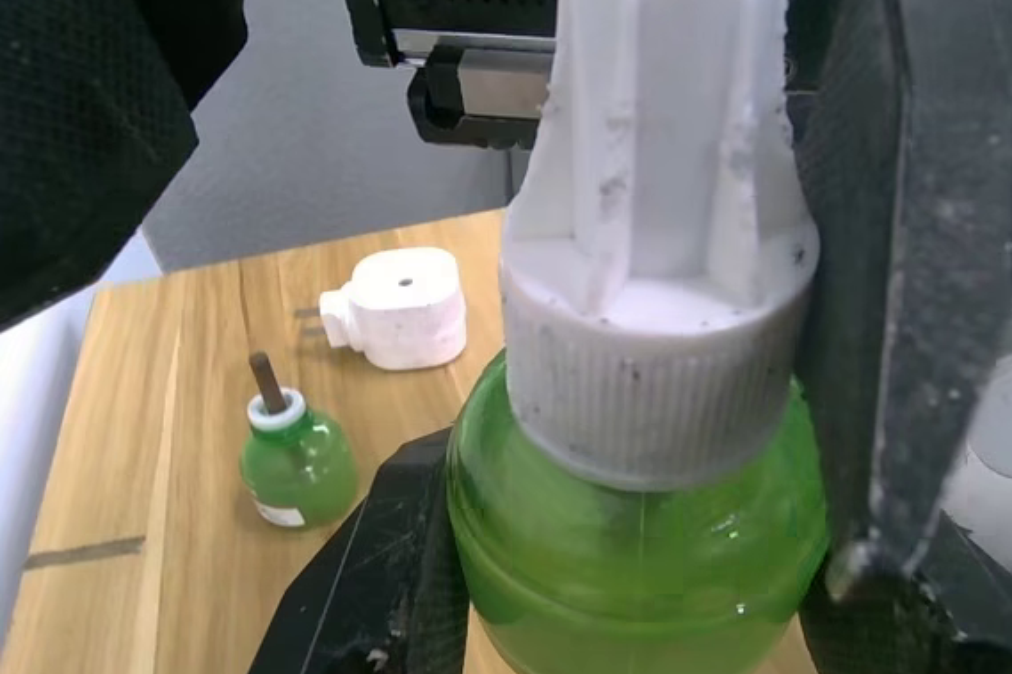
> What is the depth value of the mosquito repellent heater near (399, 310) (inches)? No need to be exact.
14in
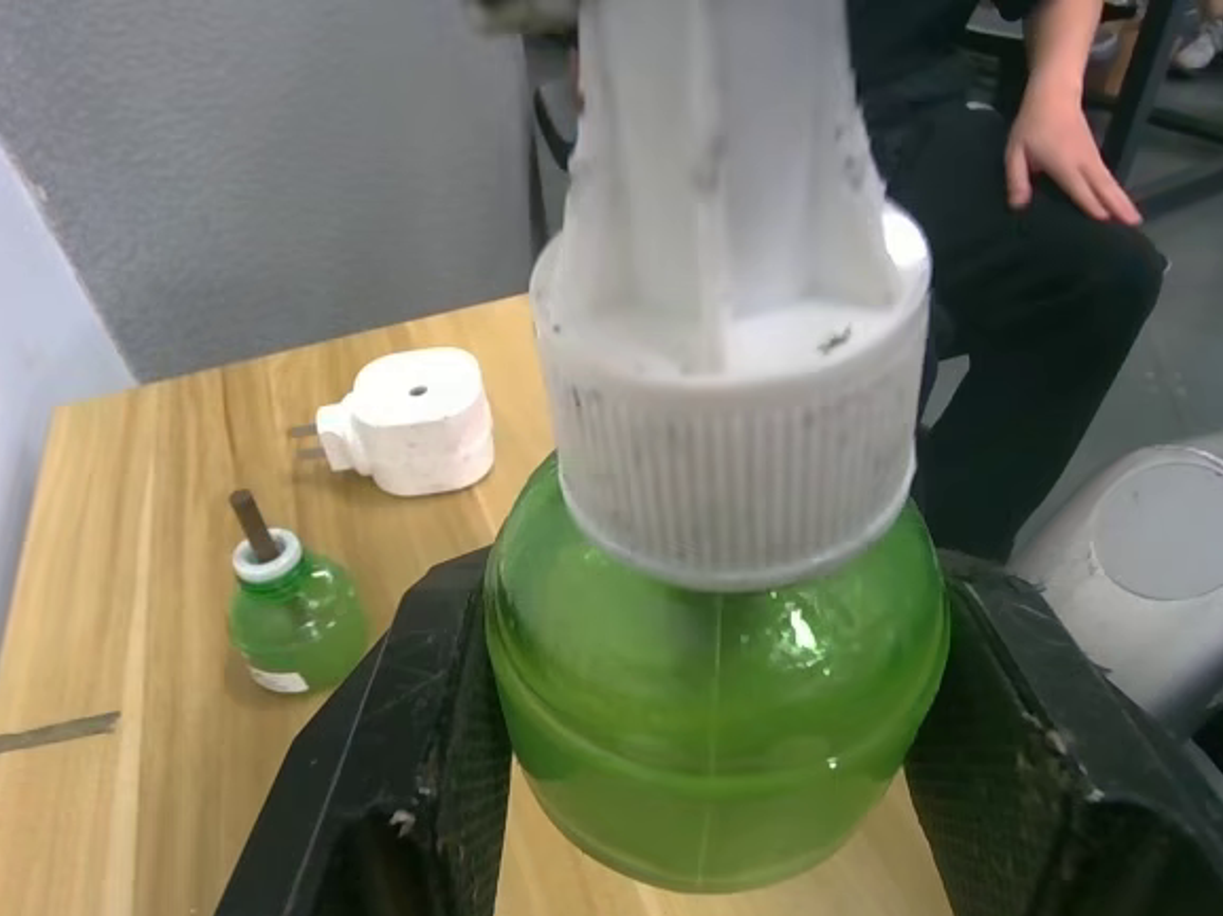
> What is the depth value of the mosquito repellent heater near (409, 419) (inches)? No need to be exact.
14in
